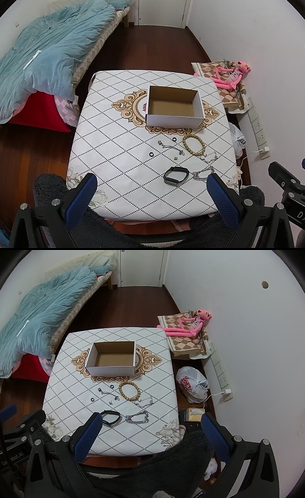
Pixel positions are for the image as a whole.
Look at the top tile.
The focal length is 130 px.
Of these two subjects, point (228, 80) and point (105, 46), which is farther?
point (105, 46)

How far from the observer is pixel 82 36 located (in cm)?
58.5

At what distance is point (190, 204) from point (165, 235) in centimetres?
13.5

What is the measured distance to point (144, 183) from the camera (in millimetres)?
351

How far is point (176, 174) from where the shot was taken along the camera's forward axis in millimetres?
369

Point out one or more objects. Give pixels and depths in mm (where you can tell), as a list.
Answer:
- black band (176, 175)
- blue quilt (41, 52)
- thin silver chain (170, 147)
- wooden bead bracelet (194, 144)
- cardboard box (175, 106): 488 mm
- table (111, 140): 410 mm

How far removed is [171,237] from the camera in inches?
11.76

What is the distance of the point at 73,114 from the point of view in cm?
57.9

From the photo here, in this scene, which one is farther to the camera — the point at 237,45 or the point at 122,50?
the point at 122,50

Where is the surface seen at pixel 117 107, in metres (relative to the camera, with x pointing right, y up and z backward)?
(-0.127, 0.059, -0.472)

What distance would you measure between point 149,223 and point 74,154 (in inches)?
23.81

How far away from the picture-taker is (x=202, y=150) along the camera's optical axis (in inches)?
15.99

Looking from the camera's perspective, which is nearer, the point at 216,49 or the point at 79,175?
the point at 79,175

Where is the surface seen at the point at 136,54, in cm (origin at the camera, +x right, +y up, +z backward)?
(-18.1, 81.7, -141.1)

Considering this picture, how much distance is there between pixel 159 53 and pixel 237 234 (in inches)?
65.85

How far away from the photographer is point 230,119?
0.961 m

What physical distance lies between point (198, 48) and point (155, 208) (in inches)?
79.28

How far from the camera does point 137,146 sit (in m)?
0.406
